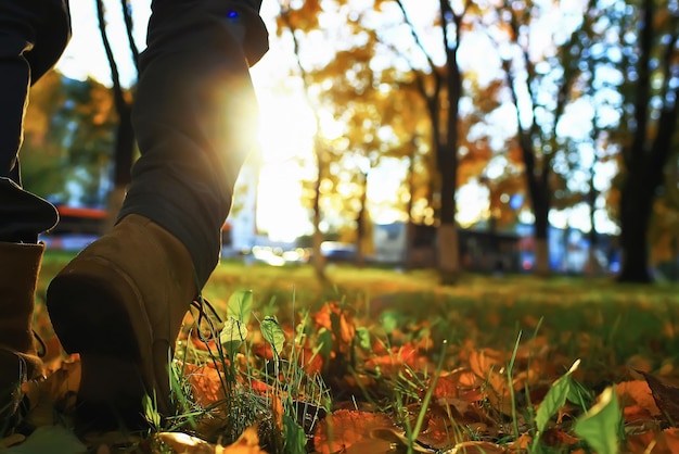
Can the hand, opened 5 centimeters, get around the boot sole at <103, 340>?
no
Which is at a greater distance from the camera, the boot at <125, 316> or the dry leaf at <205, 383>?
I think the dry leaf.
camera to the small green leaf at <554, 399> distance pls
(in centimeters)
The small green leaf at <554, 399> sits about 96 centimeters away.
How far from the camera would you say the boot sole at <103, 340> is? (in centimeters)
That's 104 centimeters.
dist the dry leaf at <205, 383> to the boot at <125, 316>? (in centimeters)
The distance is about 21 centimeters.
